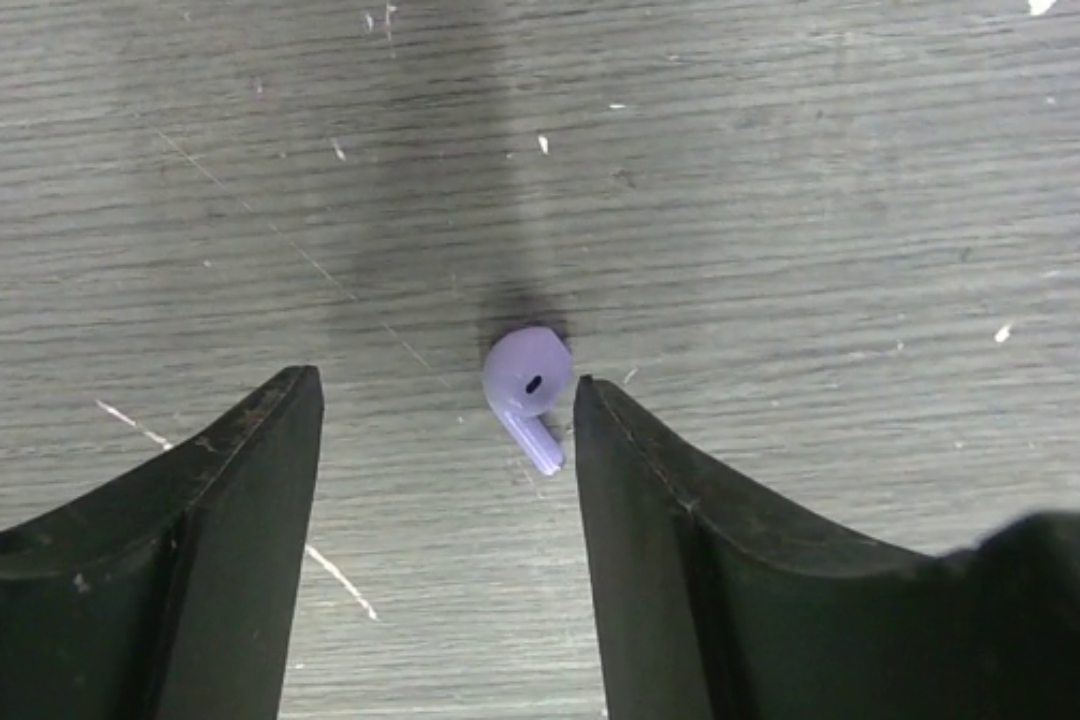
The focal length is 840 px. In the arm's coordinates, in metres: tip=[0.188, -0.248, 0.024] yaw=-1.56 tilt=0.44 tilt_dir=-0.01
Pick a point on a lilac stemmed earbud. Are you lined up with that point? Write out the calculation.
Lilac stemmed earbud: pixel (529, 364)
Going straight down, the gripper lands at: (443, 353)
Error right in the image ≈ 0.015 m
Error up in the image ≈ 0.001 m
Image right, in the arm's axes = (cos(yaw), sin(yaw)) = (cos(-1.56), sin(-1.56)) = (0.011, -1.000)
Image up, in the arm's axes = (-sin(yaw), cos(yaw)) = (1.000, 0.011)
Move = error right × image right + error up × image up = 0.015 × (0.011, -1.000) + 0.001 × (1.000, 0.011) = (0.001, -0.015) m
Target = tip + move = (0.188, -0.248) + (0.001, -0.015) = (0.189, -0.263) m
Distance to move = √(0.001² + (-0.015)²) = 0.015 m
Lined up (within 0.02 m)? 0.015 < 0.02, so yes
